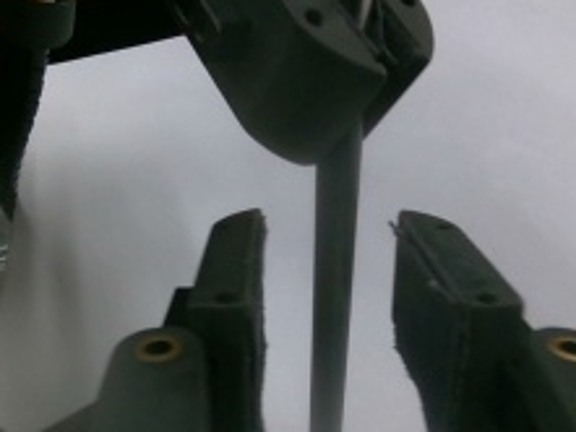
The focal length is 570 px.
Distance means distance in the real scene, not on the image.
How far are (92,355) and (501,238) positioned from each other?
184 mm

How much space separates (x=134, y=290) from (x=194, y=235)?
0.042 meters

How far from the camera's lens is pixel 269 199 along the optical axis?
29.7cm

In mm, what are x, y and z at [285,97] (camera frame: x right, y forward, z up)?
(0, 86, 18)

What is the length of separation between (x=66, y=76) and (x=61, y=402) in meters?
0.315

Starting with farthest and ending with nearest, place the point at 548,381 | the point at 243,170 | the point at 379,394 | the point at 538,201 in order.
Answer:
the point at 243,170 → the point at 538,201 → the point at 379,394 → the point at 548,381

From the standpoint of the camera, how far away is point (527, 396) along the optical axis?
65 millimetres

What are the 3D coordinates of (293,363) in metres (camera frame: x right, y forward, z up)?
(0.002, 0.218, -0.057)

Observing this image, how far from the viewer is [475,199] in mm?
275

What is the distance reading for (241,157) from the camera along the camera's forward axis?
0.330 m

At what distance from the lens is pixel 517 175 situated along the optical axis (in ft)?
0.934

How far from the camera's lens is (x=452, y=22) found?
1.412 feet

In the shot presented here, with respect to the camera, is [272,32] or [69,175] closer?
[272,32]

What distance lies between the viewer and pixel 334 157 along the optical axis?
9.3 centimetres

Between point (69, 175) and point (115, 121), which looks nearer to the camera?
point (69, 175)

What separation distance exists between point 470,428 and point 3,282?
0.259 metres

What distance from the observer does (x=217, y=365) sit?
71mm

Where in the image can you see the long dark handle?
(332,342)
